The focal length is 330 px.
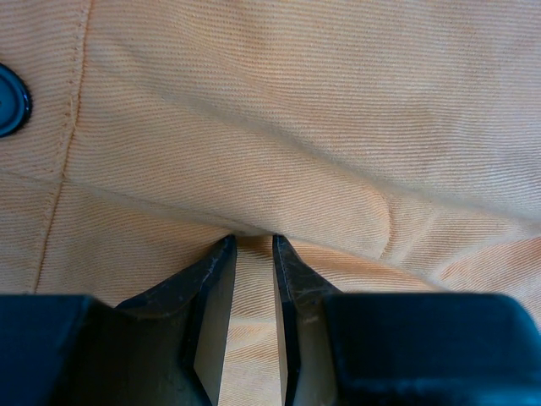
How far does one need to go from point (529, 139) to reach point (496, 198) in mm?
29

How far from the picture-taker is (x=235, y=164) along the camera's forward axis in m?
0.127

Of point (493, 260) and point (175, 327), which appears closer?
point (175, 327)

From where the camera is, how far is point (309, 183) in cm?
13.8

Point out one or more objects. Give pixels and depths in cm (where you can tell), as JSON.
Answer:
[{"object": "dark button", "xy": [10, 100]}, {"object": "trousers", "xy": [296, 127], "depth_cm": 12.2}]

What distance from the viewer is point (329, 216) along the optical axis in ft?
0.479

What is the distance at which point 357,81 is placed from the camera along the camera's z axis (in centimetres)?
12.3

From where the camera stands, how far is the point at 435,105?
134 millimetres

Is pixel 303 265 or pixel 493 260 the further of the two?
pixel 493 260

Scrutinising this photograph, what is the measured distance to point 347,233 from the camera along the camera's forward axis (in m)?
0.153

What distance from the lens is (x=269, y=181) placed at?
13.3cm

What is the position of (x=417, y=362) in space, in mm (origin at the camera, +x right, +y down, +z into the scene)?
(14, 15, 31)

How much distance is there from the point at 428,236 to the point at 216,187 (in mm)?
115

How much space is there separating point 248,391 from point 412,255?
12.9 centimetres

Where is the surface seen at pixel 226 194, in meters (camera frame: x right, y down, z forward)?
(-0.015, -0.005, 0.130)

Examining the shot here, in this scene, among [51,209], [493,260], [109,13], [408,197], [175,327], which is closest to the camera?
[175,327]

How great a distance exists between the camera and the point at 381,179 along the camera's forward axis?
0.142 meters
